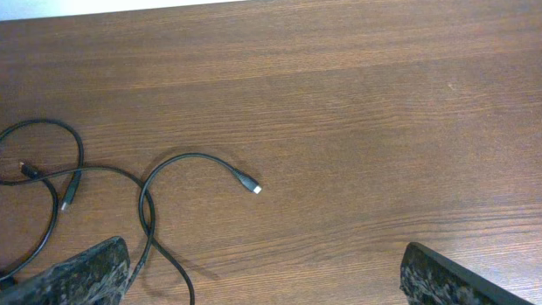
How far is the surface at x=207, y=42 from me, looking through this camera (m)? 0.46 metres.
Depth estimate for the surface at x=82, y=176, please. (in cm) 39 centimetres.
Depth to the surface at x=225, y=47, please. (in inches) 18 inches.
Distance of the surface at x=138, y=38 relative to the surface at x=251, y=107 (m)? 0.22 metres.
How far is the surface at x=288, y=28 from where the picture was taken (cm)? 47 centimetres.
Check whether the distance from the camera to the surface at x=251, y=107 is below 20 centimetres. No.
